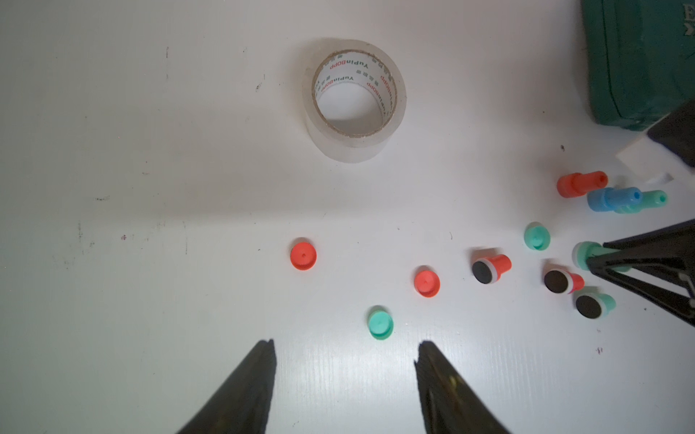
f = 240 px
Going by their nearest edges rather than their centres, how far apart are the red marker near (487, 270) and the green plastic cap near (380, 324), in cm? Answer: about 9.9 centimetres
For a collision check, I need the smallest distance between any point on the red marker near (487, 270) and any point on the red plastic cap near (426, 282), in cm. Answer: about 3.7 centimetres
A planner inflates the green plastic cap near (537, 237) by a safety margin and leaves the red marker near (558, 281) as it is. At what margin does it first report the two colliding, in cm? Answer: about 2.1 centimetres
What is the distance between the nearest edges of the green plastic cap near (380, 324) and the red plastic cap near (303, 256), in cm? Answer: about 7.7 centimetres
